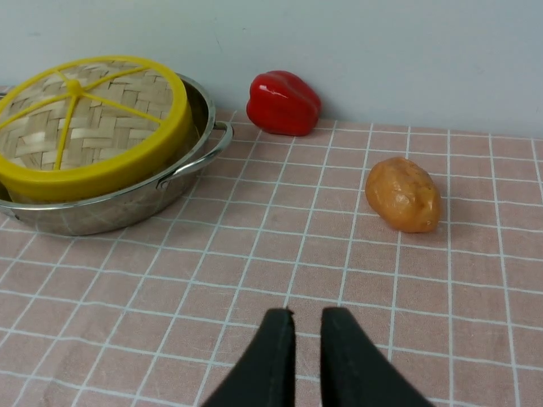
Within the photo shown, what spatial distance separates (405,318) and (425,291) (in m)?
0.036

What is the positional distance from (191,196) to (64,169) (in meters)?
0.140

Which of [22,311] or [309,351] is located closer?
[309,351]

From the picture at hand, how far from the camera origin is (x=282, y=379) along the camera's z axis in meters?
0.089

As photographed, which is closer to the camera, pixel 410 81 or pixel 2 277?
pixel 2 277

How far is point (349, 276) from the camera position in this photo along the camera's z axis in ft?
1.583

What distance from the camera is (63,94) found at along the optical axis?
57.0 centimetres

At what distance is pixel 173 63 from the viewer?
28.41 inches

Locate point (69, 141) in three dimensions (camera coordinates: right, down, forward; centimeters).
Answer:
(-20.3, -6.3, 52.9)

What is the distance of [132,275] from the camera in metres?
0.510

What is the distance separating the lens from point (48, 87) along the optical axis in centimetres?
59.9

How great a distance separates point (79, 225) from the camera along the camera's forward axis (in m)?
0.524

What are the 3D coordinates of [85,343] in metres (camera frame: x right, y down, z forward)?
(-0.163, 0.123, 0.455)

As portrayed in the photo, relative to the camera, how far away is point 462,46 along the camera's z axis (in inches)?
23.11

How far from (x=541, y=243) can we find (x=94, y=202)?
42.9cm

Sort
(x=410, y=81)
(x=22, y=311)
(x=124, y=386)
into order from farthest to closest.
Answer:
(x=410, y=81)
(x=22, y=311)
(x=124, y=386)

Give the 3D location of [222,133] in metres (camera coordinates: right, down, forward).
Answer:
(-0.064, -0.092, 0.682)

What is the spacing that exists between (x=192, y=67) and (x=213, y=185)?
20.5 centimetres

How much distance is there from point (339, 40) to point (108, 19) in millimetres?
317

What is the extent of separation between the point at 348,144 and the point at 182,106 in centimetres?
21.1

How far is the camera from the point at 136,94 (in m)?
0.583

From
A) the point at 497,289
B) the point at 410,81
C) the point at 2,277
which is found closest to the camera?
the point at 497,289

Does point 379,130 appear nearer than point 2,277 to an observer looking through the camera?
No
